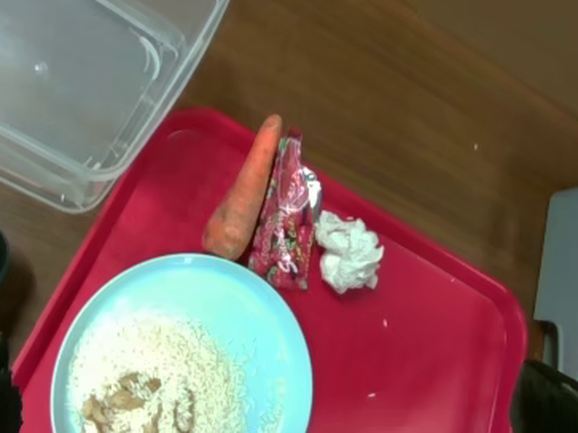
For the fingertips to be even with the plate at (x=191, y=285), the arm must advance 25.1 centimeters.
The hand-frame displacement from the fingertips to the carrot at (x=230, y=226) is 2.6 centimeters to the left, 11.1 centimeters down and 26.8 centimeters forward.
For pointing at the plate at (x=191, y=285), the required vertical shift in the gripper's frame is down.
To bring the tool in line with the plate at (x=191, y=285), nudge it left.
